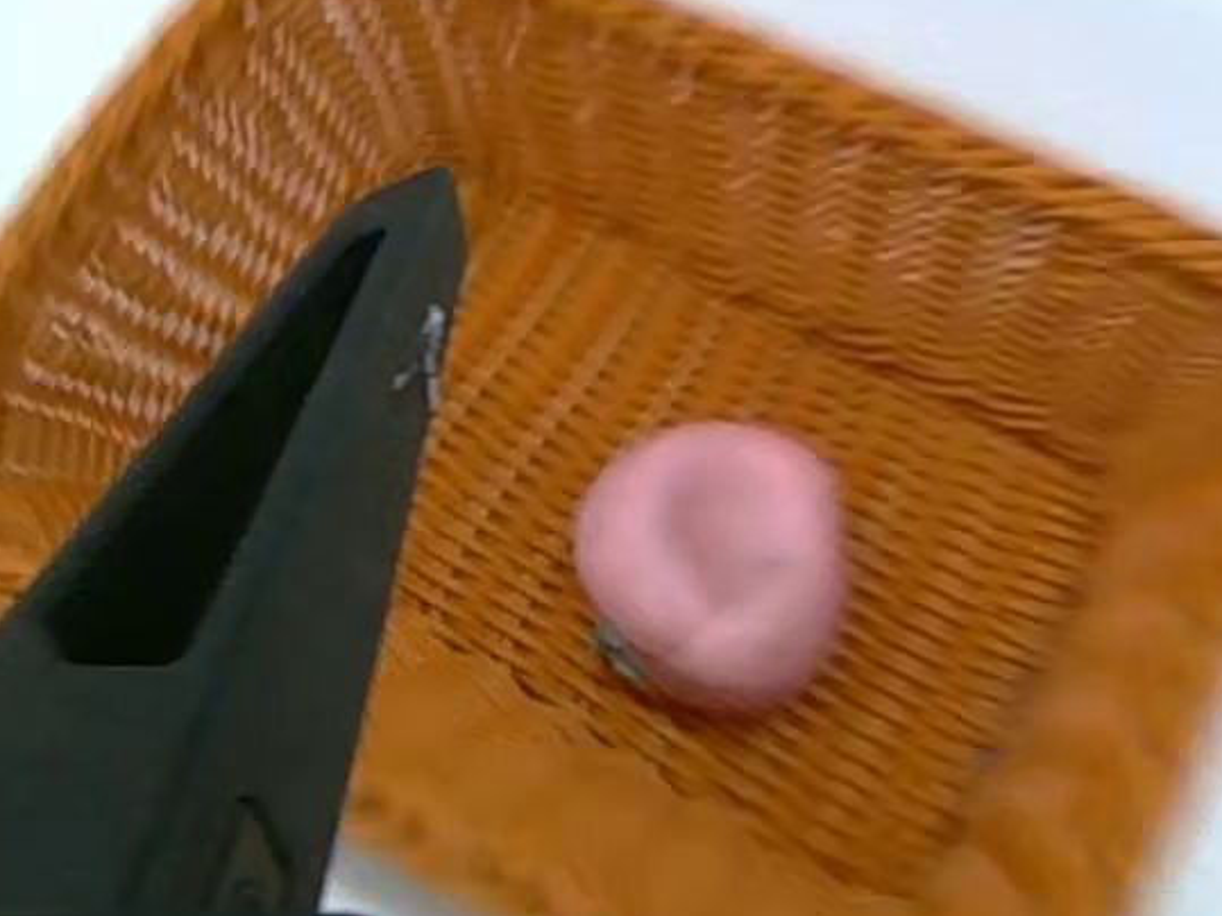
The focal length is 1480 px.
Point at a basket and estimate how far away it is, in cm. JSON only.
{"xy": [842, 874], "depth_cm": 39.4}
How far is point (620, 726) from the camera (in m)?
0.411
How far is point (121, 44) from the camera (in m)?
0.522
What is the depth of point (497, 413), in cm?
45.0
